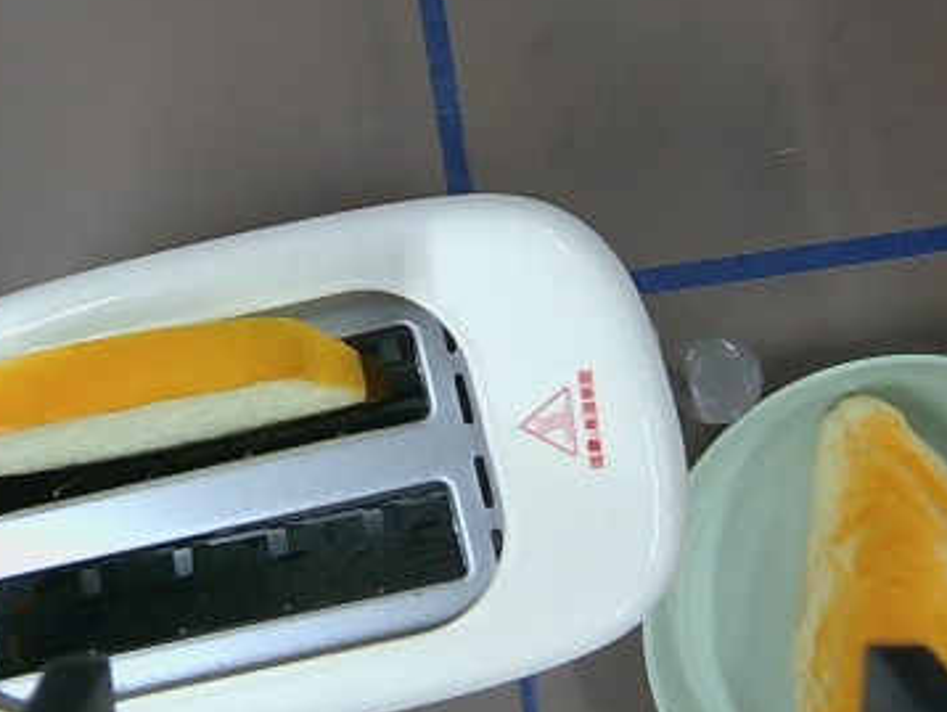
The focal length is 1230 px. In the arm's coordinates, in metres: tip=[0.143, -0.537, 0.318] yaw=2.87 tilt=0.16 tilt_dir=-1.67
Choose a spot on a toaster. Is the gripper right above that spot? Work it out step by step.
Toaster: at (440, 538)
Going straight down, the gripper lands at: (456, 486)
Offset right in the picture ≈ -0.004 m
Offset up in the picture ≈ -0.019 m
Picture right, in the arm's axes = (cos(yaw), sin(yaw)) = (cos(2.87), sin(2.87)) = (-0.963, 0.268)
Picture up, in the arm's axes = (-sin(yaw), cos(yaw)) = (-0.268, -0.963)
Move = offset right × picture right + offset up × picture up = -0.004 × (-0.963, 0.268) + (-0.019) × (-0.268, -0.963) = (0.009, 0.017) m
New position = tip + move = (0.143, -0.537) + (0.009, 0.017) = (0.152, -0.520) m
Distance to move = √(0.009² + 0.017²) = 0.019 m
Lined up (within 0.02 m)? 0.019 < 0.02, so yes
